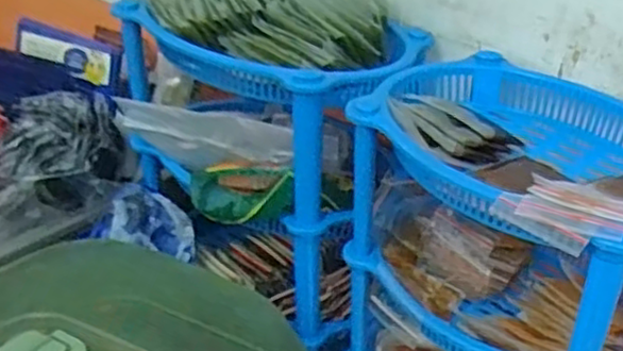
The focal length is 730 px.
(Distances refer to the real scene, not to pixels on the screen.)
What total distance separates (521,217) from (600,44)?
23.6cm

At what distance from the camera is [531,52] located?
2.146ft

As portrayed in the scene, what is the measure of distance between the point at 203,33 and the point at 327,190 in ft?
0.585

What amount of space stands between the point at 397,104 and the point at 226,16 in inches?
8.30

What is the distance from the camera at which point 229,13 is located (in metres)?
0.714

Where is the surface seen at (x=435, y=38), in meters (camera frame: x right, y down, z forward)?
(0.124, -0.134, 0.720)

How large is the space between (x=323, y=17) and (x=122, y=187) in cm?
28.5

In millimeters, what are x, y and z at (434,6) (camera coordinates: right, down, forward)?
(121, -163, 712)

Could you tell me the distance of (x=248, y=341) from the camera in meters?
0.569

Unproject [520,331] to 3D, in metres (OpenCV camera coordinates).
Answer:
(0.165, 0.123, 0.547)

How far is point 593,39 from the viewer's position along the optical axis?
0.604 metres

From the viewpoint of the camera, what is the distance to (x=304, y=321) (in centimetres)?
73.5

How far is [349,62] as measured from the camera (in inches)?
26.14

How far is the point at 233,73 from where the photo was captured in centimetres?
69.5

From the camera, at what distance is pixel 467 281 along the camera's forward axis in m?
0.615

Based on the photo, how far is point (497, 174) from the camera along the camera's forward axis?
55.5 cm
